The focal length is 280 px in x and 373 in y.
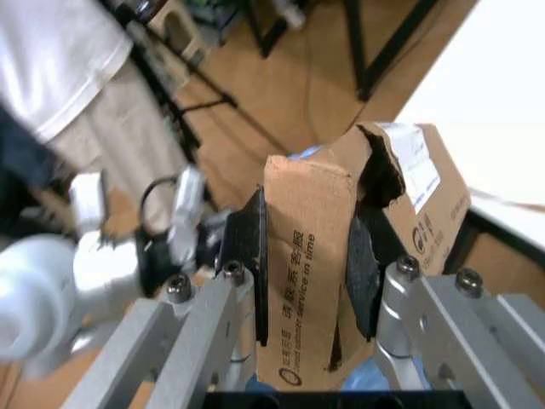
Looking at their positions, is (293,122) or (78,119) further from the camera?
(293,122)

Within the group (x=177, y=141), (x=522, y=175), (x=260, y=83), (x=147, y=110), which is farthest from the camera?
(x=260, y=83)

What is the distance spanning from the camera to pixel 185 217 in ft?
1.109

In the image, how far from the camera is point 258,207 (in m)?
0.119

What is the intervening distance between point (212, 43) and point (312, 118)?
1.400 metres

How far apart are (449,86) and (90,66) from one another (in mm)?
701

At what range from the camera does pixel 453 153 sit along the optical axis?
1.037 feet

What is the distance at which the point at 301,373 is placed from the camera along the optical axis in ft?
0.449

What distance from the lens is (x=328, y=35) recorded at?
1.854 m

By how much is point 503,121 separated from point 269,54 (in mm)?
1930

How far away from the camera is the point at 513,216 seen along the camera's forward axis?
268mm

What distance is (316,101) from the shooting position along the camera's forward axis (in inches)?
64.07

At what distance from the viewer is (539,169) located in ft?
0.889

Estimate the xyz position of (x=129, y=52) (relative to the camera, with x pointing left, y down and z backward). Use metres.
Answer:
(0.347, -0.282, -0.673)

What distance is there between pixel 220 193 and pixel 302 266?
155.7cm

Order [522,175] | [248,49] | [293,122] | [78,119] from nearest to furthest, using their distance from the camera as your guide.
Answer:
1. [522,175]
2. [78,119]
3. [293,122]
4. [248,49]

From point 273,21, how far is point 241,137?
778 mm

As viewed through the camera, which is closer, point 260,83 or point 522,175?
point 522,175

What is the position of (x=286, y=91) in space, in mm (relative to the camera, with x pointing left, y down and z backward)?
(-104, -550, -1784)

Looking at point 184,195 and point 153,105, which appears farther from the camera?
point 153,105

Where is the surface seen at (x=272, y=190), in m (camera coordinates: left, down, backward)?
(-0.001, -0.005, -0.121)

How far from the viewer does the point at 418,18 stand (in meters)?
1.486

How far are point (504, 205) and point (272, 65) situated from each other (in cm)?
187.4
